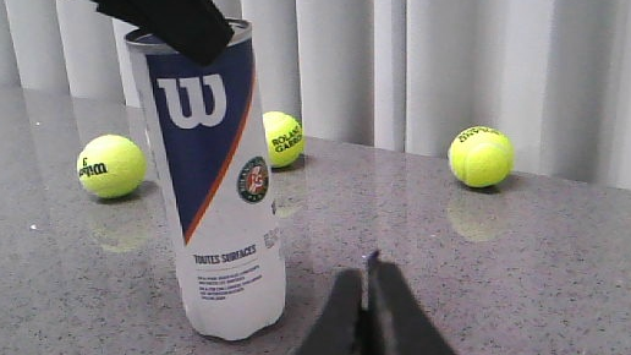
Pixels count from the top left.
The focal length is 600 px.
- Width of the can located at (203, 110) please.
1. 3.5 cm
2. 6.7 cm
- 2.
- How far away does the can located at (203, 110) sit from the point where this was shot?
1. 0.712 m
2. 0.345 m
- 2.
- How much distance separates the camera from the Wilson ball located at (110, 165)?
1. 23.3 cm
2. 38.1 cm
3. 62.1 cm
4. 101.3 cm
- 3.
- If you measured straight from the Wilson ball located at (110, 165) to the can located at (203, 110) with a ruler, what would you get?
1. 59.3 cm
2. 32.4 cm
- 2.
